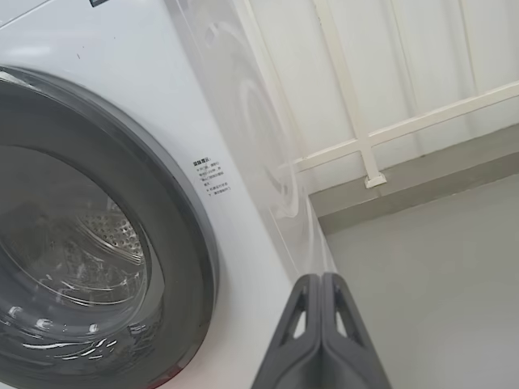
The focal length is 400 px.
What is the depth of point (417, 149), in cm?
150.5
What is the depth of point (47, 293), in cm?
63.1
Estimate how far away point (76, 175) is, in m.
0.517
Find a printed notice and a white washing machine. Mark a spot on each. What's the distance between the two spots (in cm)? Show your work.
Printed notice: at (208, 170), depth ≈ 47.9 cm
White washing machine: at (61, 202), depth ≈ 53.9 cm
Gap in the image plane ≈ 21.7 cm
Depth gap = 53.9 − 47.9 = 6.0 cm
Total distance = √(gap in the image plane² + depth gap²) = √(21.7² + 6.0²) = 22.5 cm
